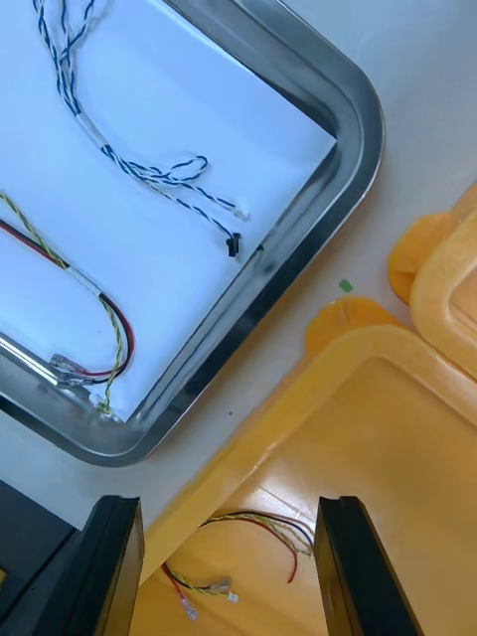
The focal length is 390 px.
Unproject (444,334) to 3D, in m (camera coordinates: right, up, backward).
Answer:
(0.087, -0.007, -0.157)

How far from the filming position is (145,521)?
300 mm

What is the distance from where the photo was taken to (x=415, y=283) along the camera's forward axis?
0.501 ft

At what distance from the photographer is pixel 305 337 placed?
0.771 feet

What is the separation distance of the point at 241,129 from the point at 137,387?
0.542 feet

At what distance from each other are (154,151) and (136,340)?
0.360ft

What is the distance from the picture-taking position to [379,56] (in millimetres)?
184

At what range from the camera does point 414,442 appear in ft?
0.815

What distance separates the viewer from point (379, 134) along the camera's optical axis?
165 mm

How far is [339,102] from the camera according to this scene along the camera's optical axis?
0.553 feet

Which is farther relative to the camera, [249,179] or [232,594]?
[232,594]

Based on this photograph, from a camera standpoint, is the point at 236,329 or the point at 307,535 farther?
the point at 307,535

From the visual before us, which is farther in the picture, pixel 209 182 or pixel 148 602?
pixel 148 602

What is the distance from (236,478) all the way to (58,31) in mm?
237

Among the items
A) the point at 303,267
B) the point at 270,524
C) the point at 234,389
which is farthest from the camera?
the point at 270,524

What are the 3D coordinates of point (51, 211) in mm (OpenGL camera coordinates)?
(-102, 61, -222)

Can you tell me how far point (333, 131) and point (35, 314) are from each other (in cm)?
20.2

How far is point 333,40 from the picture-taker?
0.183 metres

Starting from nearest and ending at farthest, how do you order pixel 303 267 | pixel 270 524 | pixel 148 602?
pixel 303 267 < pixel 270 524 < pixel 148 602

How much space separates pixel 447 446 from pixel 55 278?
0.872ft

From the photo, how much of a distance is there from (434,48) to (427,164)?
0.051 m

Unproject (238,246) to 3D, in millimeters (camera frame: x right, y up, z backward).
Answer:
(5, 39, -216)

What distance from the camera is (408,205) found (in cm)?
20.4
